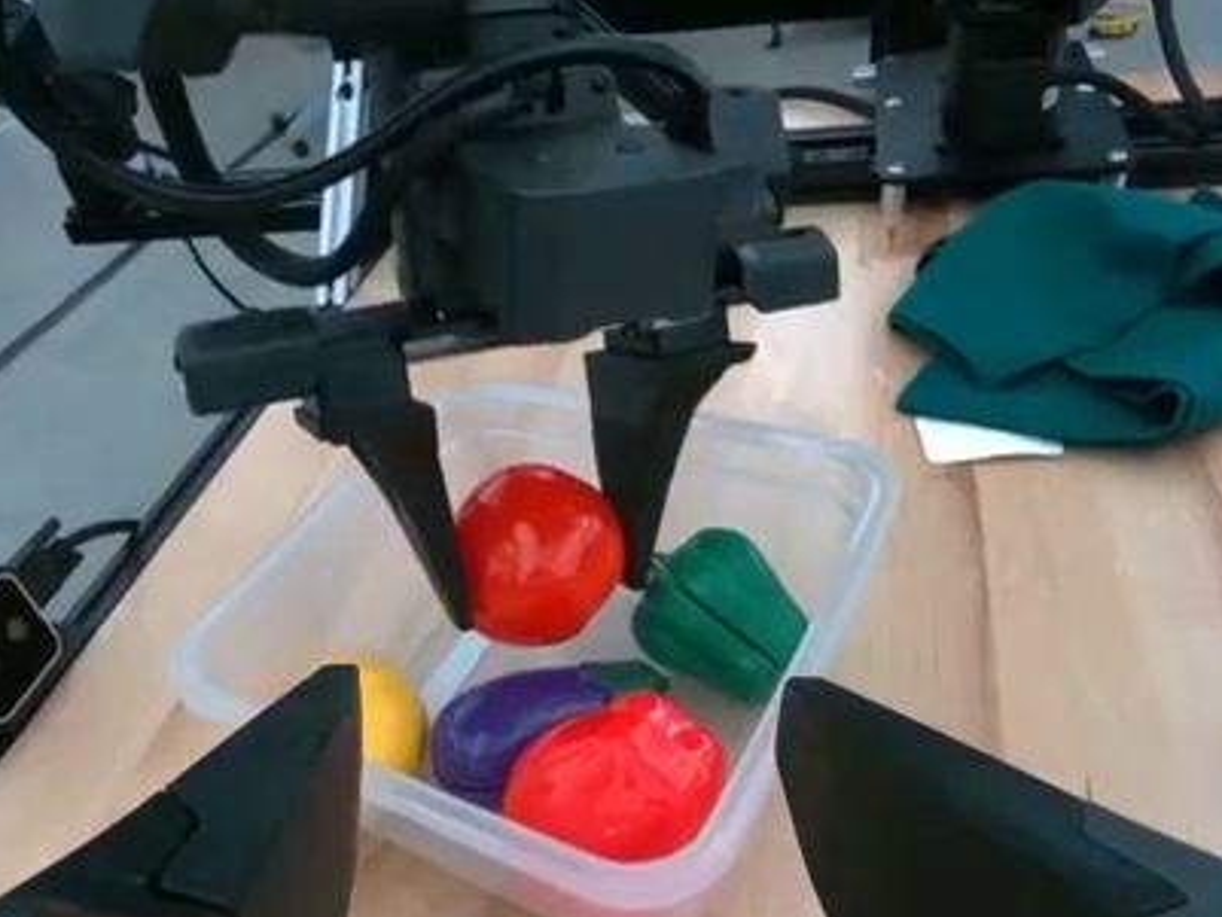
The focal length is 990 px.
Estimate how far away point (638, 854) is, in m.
0.23
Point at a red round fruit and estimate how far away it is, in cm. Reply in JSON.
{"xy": [540, 555], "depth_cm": 28.5}
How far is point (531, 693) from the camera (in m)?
0.29
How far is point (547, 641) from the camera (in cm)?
29.9
